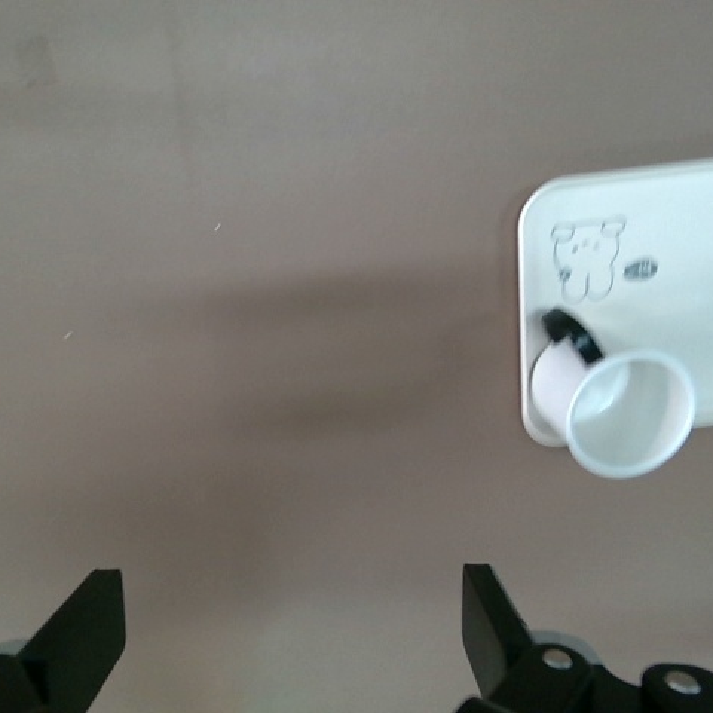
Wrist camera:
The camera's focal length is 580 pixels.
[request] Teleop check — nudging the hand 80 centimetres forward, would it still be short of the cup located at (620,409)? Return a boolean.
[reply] false
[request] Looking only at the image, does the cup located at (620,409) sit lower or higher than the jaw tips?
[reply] higher
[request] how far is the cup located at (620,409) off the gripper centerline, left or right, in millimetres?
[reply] right: 254
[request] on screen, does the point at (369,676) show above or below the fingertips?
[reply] below
